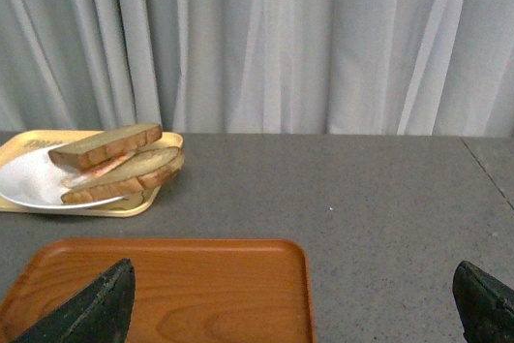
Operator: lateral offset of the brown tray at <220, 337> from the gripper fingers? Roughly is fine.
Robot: Maybe 5 centimeters left.
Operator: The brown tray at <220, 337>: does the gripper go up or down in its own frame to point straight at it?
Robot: Go down.
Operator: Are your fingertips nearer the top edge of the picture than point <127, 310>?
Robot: Yes.
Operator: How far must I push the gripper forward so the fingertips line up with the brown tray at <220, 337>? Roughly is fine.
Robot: 16 centimeters forward.
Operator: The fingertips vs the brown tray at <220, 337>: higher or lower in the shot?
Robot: In the shot, the fingertips appear higher than the brown tray at <220, 337>.
